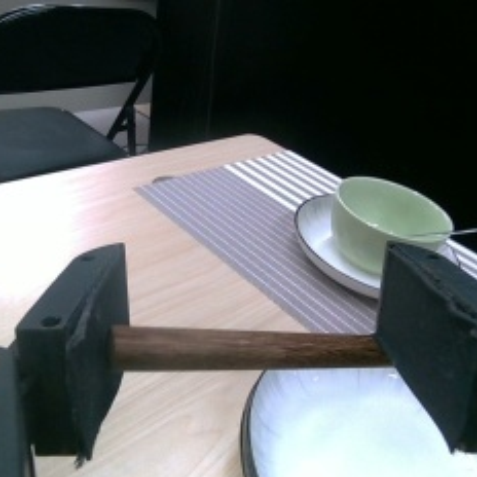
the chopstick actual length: 58mm
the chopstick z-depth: 91mm
